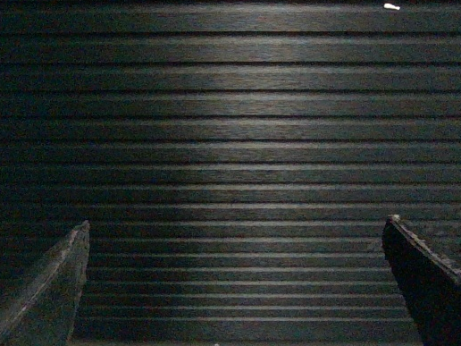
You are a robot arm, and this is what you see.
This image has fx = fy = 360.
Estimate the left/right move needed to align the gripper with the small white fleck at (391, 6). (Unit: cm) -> right 12.6
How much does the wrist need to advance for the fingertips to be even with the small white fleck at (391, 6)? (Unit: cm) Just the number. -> 20.1
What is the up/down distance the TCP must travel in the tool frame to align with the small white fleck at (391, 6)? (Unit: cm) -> up 3.2
